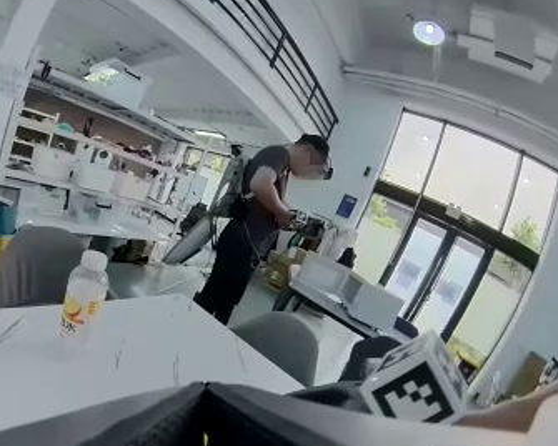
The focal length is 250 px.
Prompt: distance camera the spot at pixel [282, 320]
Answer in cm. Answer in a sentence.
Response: The camera is separated from the spot at pixel [282, 320] by 97.9 centimetres.

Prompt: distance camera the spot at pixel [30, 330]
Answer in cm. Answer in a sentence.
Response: The camera is separated from the spot at pixel [30, 330] by 28.1 centimetres.

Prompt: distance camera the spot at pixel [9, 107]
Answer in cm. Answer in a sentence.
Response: The camera is separated from the spot at pixel [9, 107] by 101.9 centimetres.

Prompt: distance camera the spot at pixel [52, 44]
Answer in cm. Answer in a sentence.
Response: The camera is separated from the spot at pixel [52, 44] by 235.0 centimetres.

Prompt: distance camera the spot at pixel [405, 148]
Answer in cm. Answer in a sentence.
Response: The camera is separated from the spot at pixel [405, 148] by 522.1 centimetres.

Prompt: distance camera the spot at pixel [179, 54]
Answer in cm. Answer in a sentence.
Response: The camera is separated from the spot at pixel [179, 54] by 256.4 centimetres.

